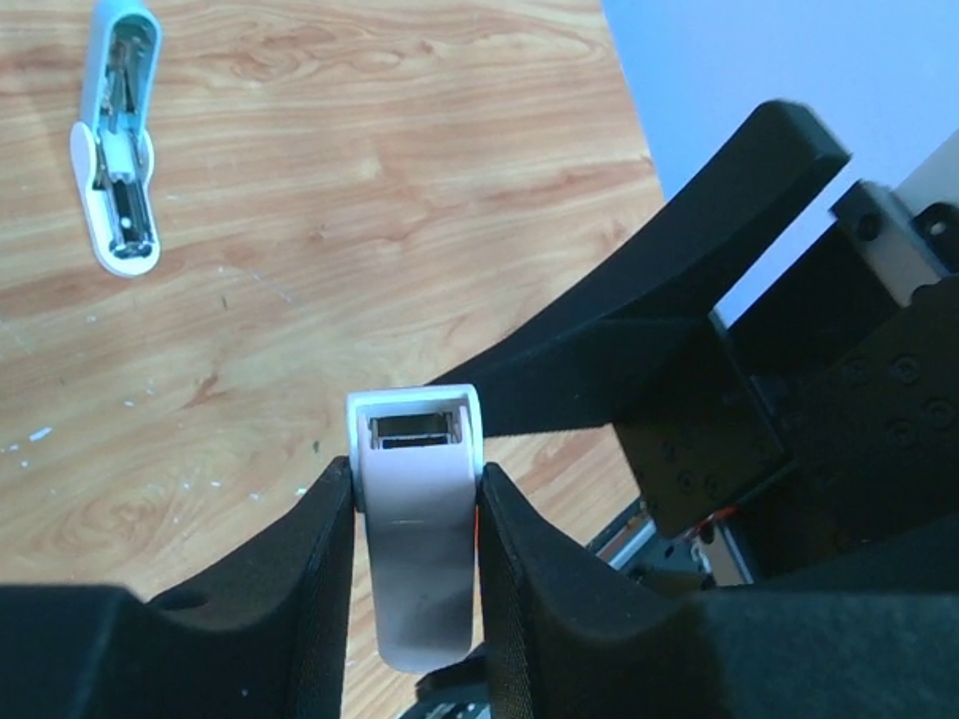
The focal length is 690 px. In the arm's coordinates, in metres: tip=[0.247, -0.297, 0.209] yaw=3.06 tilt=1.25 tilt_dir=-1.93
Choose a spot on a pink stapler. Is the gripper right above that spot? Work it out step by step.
Pink stapler: pixel (421, 540)
Where the gripper would land: (124, 521)
Offset right in the picture ≈ -0.005 m, after correcting for the viewing angle (in raw pixels, the point is right of the landing spot)
Offset up in the picture ≈ -0.014 m
Picture right, in the arm's axes = (cos(yaw), sin(yaw)) = (cos(3.06), sin(3.06)) = (-0.997, 0.082)
Picture up, in the arm's axes = (-sin(yaw), cos(yaw)) = (-0.082, -0.997)
Move = offset right × picture right + offset up × picture up = -0.005 × (-0.997, 0.082) + (-0.014) × (-0.082, -0.997) = (0.006, 0.014) m
Target = tip + move = (0.247, -0.297) + (0.006, 0.014) = (0.253, -0.283) m
Distance to move = √(0.006² + 0.014²) = 0.015 m
Lined up (within 0.02 m)? 0.015 < 0.02, so yes
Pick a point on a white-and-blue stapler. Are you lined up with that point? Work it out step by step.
White-and-blue stapler: pixel (116, 143)
Where the gripper would land: (124, 521)
Offset right in the picture ≈ -0.034 m
Offset up in the picture ≈ 0.159 m
Picture right, in the arm's axes = (cos(yaw), sin(yaw)) = (cos(3.06), sin(3.06)) = (-0.997, 0.082)
Picture up, in the arm's axes = (-sin(yaw), cos(yaw)) = (-0.082, -0.997)
Move = offset right × picture right + offset up × picture up = -0.034 × (-0.997, 0.082) + 0.159 × (-0.082, -0.997) = (0.021, -0.161) m
Target = tip + move = (0.247, -0.297) + (0.021, -0.161) = (0.268, -0.458) m
Distance to move = √(0.021² + (-0.161)²) = 0.162 m
Lined up (within 0.02 m)? 0.162 ≥ 0.02, so no
